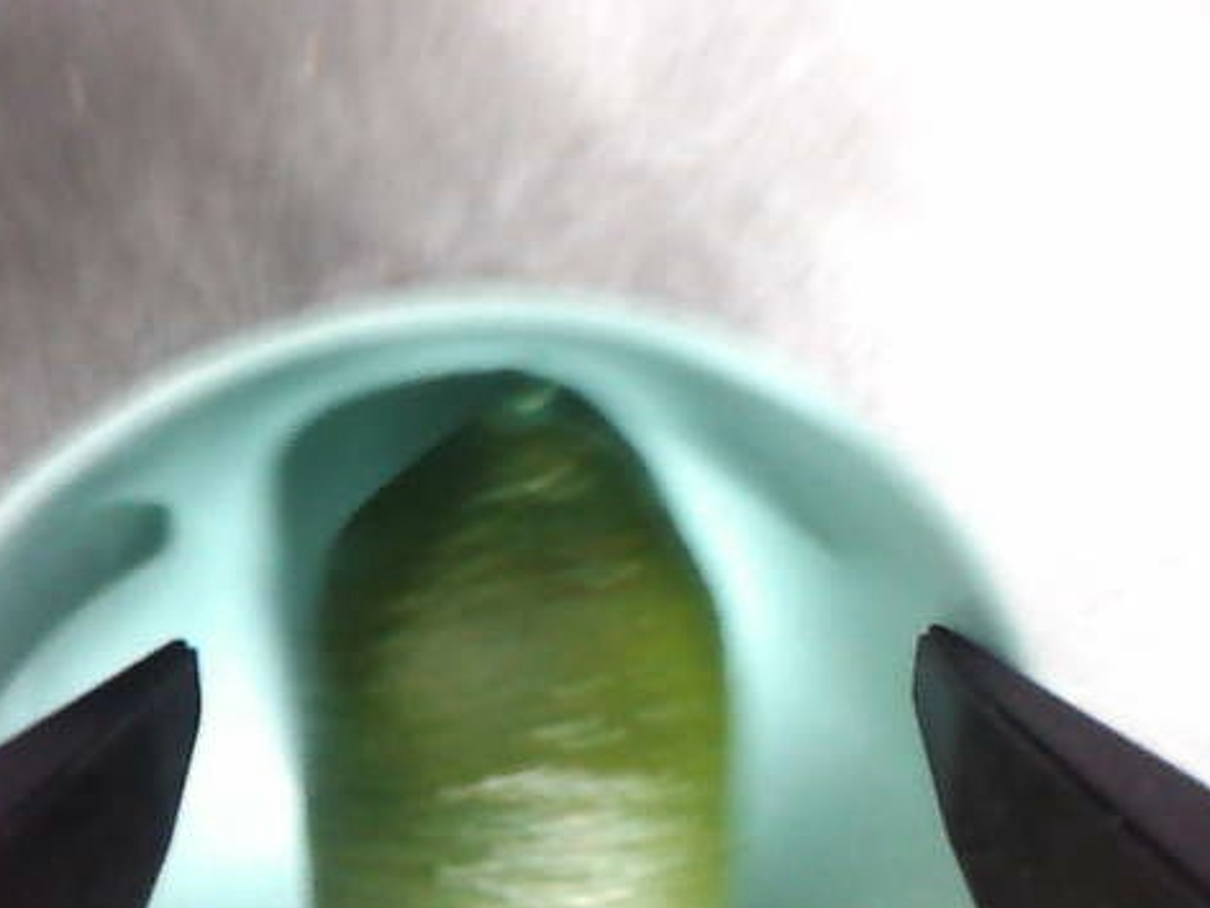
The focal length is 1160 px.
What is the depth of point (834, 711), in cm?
17.5
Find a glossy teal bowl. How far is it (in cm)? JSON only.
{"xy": [180, 519], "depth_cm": 15.6}
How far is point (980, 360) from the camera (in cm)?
17.0
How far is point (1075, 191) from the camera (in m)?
0.17
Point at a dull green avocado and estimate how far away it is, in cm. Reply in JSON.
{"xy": [519, 737], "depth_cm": 12.7}
